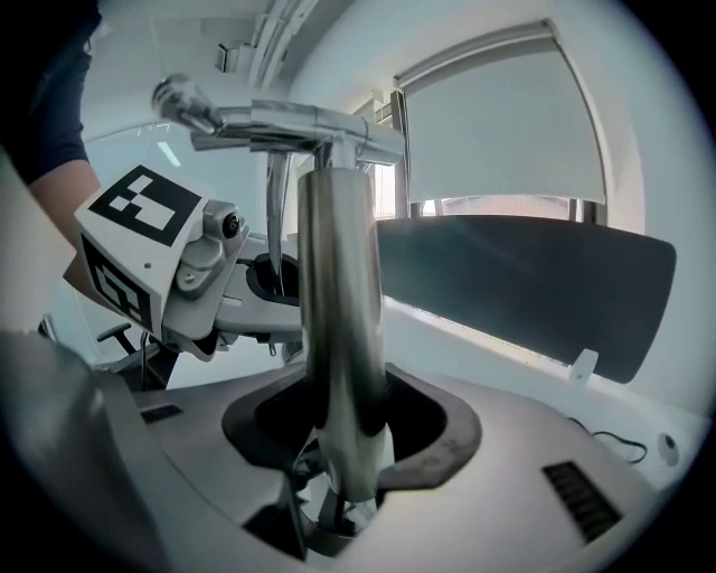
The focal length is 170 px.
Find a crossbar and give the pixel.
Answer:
(280, 118)

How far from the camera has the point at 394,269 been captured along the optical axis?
0.494 meters

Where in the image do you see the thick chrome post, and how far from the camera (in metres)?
[341, 336], 0.065 metres

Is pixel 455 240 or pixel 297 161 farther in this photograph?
pixel 297 161

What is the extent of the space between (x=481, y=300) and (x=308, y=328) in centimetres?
36.1

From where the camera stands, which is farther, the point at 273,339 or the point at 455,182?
the point at 455,182

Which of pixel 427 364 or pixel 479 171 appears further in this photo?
pixel 479 171

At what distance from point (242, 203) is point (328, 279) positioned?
6.390 ft

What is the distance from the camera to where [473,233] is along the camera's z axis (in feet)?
0.953

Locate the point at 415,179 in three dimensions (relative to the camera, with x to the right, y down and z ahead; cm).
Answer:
(24.9, -45.0, 63.7)

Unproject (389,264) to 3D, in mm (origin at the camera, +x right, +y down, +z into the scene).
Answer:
(98, -60, 505)

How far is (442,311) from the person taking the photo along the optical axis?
385mm

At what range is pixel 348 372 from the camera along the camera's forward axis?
6.7 cm

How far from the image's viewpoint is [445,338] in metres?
0.346

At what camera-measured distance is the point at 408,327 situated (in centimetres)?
40.5

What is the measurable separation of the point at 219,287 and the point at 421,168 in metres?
0.791

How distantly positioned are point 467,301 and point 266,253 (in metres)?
0.376

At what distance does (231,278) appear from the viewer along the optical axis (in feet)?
0.324

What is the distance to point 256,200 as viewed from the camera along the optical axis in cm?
147.8
